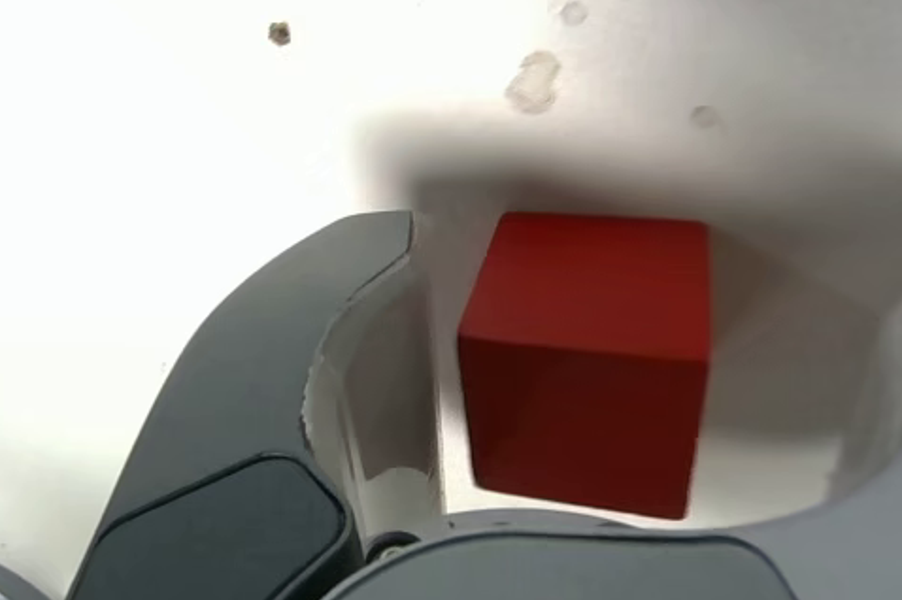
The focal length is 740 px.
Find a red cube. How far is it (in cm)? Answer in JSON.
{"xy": [587, 353], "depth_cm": 11.1}
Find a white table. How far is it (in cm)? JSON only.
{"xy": [106, 117], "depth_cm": 16.7}
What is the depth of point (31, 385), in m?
0.247
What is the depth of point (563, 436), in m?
0.122
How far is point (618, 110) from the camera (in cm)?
13.2
